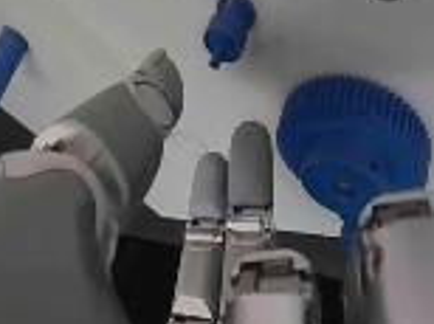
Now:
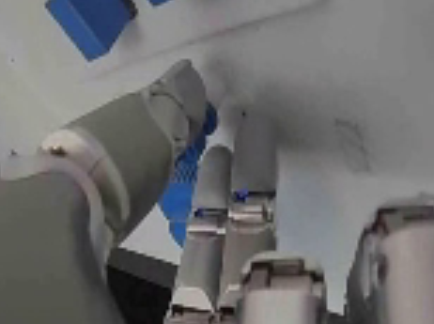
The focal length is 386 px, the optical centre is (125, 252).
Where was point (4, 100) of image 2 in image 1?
[56, 50]
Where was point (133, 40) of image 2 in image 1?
out of view
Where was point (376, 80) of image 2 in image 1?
out of view
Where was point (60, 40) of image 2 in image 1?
out of view
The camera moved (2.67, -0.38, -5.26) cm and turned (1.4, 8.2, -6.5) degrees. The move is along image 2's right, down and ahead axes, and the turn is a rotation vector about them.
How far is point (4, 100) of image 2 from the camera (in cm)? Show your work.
Same point in image 1: (56, 50)
Lens distortion: too large to triangulate
Depth by eye ≈ 23.2 cm
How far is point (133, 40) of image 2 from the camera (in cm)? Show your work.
Same point in image 1: out of view, so can't triangulate
Depth by eye ≈ 12.3 cm
